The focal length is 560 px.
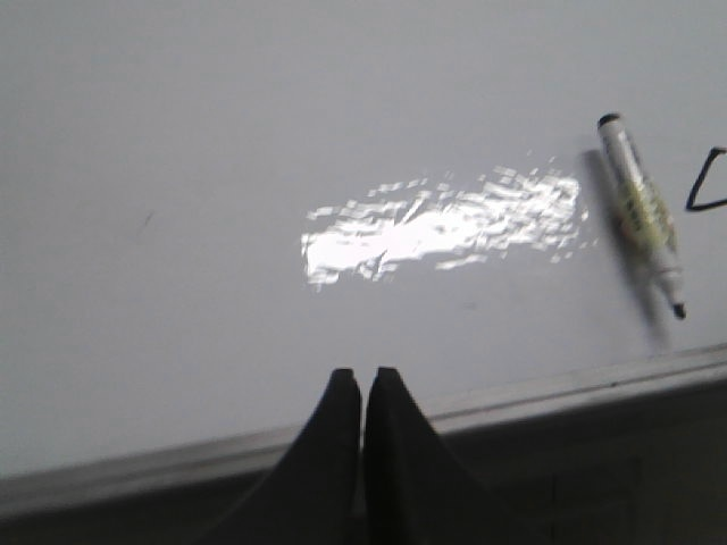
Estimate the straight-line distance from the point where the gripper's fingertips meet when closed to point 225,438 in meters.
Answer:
0.163

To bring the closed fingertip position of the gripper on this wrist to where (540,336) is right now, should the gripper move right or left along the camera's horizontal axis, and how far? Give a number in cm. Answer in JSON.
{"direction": "right", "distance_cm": 9.0}

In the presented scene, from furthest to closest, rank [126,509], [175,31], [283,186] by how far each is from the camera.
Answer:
1. [175,31]
2. [283,186]
3. [126,509]

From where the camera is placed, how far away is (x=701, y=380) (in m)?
0.276

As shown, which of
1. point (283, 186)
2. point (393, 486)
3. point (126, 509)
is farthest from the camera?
point (283, 186)

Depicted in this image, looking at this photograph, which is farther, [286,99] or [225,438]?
[286,99]

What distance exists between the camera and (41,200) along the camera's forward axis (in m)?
0.305

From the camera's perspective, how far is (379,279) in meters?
0.297

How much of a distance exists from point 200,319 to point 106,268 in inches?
2.26

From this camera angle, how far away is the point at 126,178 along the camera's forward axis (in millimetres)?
314

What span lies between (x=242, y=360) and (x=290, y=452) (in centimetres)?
20.2

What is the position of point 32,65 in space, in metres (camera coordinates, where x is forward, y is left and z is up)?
(0.343, 0.201, 0.112)

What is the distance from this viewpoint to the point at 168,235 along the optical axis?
30.1 cm

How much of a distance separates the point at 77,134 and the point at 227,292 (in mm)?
134

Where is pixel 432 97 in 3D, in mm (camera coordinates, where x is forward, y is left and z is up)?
(353, -43, 96)

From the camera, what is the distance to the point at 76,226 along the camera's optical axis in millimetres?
300

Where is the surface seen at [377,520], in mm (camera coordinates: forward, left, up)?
(87, -2, -42)

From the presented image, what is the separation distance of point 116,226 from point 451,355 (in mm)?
189

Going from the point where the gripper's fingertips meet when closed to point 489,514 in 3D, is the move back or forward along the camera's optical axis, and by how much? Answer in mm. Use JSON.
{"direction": "back", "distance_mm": 49}

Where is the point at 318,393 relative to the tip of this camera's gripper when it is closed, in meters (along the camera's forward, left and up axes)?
(0.153, 0.021, -0.036)

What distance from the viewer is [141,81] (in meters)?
0.344

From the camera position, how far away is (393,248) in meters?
0.305

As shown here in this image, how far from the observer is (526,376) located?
278mm

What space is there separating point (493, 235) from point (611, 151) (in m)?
0.088

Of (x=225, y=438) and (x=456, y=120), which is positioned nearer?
(x=225, y=438)

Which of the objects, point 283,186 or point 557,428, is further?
point 283,186

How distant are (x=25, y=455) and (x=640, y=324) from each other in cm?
30.0
